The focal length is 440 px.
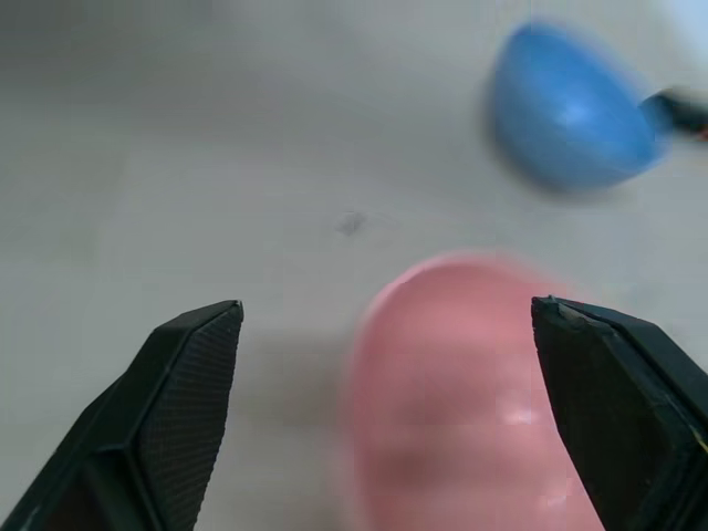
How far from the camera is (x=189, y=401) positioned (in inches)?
2.82

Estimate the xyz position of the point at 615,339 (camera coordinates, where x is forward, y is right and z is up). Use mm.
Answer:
(73, 45, -12)

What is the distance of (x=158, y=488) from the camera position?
2.46 inches

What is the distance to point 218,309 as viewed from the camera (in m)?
0.094

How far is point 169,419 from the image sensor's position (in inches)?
2.57

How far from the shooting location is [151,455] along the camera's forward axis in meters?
0.061

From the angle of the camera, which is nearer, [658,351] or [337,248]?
[658,351]

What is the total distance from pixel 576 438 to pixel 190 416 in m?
0.069

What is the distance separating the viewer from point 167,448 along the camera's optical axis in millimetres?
65

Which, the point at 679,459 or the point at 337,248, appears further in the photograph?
the point at 337,248

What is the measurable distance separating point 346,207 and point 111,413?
19.0 cm

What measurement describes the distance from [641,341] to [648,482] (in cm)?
2.1

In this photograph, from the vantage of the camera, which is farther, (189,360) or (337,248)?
(337,248)

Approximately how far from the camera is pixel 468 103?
0.330 metres

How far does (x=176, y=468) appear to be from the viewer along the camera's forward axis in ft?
0.220

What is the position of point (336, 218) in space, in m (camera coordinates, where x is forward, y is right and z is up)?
(0.234, -0.006, 0.025)

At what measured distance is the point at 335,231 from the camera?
229 mm

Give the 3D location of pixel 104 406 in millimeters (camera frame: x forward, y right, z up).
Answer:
(62, -35, -20)

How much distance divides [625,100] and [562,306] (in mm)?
317

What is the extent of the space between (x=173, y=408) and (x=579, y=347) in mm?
71
